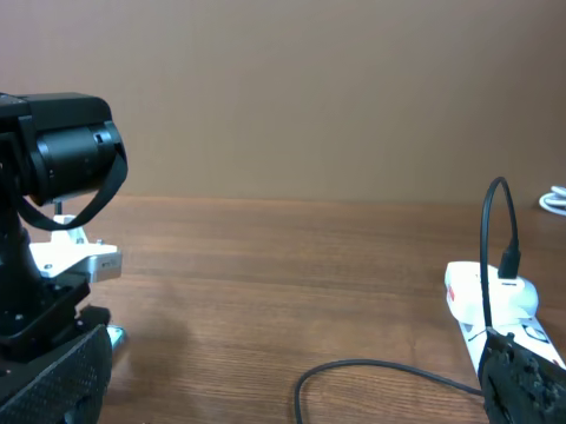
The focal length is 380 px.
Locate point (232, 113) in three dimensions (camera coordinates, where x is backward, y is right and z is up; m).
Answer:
(-0.598, -0.077, 0.153)

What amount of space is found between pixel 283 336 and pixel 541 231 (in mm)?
401

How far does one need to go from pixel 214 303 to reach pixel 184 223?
20.7 centimetres

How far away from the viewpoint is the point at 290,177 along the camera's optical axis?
0.631m

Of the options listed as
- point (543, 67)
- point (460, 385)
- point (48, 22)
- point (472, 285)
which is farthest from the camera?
point (48, 22)

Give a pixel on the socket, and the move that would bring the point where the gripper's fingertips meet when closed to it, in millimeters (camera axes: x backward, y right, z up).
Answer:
(495, 293), offset (-219, 176, -34)

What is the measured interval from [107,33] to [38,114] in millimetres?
418

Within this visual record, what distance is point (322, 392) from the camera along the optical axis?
300 mm

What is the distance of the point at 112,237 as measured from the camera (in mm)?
547

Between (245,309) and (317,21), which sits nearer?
(245,309)

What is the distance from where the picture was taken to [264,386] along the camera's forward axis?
1.007 ft

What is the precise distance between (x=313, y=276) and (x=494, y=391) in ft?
1.176

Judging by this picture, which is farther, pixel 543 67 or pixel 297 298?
pixel 543 67

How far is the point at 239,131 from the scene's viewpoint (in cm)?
60.9

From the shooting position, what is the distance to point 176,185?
0.668 m

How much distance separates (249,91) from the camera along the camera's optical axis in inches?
22.84

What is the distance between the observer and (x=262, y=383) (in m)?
0.311

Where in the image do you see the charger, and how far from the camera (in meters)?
(396,368), 0.318 meters

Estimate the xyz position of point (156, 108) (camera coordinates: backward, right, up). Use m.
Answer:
(-0.614, -0.201, 0.164)
